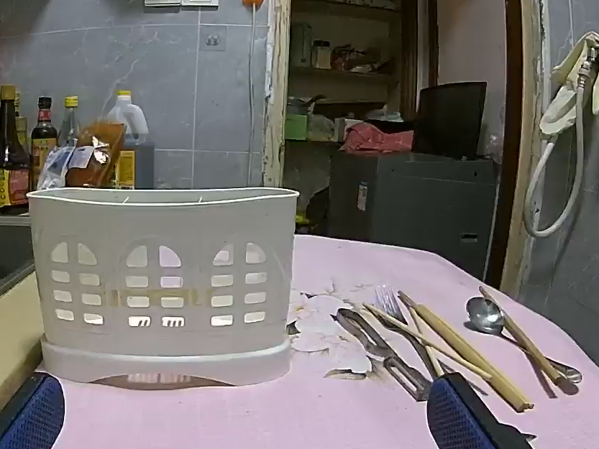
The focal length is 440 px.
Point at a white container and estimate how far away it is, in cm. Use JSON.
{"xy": [160, 281], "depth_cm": 27.7}
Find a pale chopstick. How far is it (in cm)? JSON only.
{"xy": [368, 307], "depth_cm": 44.4}
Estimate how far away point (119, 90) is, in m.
0.95
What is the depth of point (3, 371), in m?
0.28
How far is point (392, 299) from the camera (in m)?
0.47
